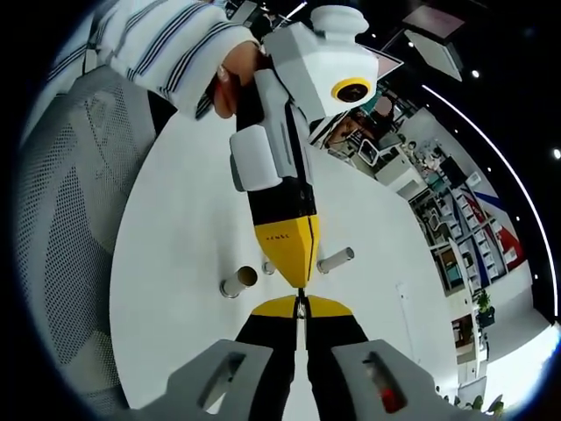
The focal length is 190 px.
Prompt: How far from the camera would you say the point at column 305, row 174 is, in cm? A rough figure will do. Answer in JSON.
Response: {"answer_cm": 12}

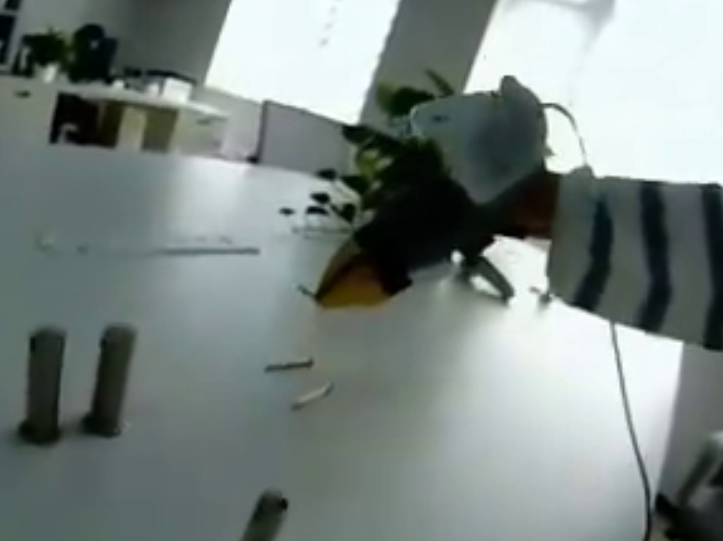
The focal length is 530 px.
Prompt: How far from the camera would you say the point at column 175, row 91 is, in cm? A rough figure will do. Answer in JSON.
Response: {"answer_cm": 359}

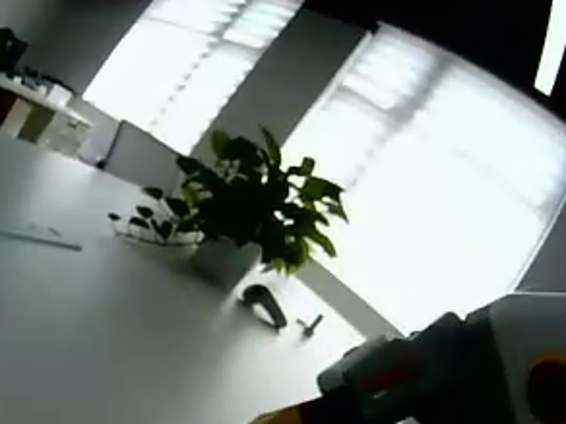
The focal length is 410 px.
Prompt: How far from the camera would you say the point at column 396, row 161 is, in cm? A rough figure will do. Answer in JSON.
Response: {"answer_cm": 264}

